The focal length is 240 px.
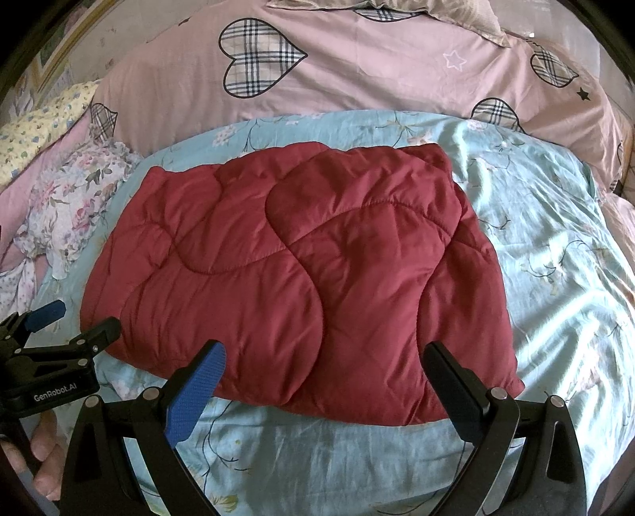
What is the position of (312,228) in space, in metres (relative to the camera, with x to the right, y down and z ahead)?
(-0.007, -0.035, 0.199)

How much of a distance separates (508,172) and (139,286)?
62.0cm

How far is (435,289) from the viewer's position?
0.539 feet

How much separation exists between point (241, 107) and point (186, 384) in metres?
0.601

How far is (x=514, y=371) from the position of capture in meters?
0.119

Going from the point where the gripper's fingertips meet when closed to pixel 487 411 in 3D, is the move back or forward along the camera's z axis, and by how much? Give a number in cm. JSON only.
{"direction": "back", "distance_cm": 7.6}

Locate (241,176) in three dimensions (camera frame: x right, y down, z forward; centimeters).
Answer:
(-9.7, -11.5, 26.8)

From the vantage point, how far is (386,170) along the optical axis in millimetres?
214

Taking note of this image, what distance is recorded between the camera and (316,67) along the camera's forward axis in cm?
38.9

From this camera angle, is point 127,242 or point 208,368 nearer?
point 208,368

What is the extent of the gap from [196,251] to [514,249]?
376 millimetres

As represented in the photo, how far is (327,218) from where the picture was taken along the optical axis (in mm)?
201

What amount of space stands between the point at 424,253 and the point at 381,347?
83 millimetres

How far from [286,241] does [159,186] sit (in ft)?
0.901

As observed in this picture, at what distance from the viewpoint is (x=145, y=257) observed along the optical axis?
221 millimetres

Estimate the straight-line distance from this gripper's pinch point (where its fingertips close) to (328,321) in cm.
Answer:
2.5

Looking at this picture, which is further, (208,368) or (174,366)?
(174,366)

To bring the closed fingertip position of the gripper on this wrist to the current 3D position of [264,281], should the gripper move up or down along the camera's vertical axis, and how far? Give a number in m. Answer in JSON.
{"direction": "up", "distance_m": 0.029}

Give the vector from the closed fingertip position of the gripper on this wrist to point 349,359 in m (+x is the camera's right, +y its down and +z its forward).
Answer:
(0.016, 0.017, 0.011)

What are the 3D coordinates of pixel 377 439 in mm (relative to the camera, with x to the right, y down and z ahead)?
(45, 137, 162)

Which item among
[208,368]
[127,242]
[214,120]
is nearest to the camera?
[208,368]

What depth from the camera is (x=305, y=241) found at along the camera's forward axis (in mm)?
193

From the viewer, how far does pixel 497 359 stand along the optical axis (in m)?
0.124

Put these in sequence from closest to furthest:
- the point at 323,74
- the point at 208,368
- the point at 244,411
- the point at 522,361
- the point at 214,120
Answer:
the point at 208,368
the point at 522,361
the point at 244,411
the point at 323,74
the point at 214,120

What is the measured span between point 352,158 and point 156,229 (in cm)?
23.9

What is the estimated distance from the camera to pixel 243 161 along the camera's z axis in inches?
11.12
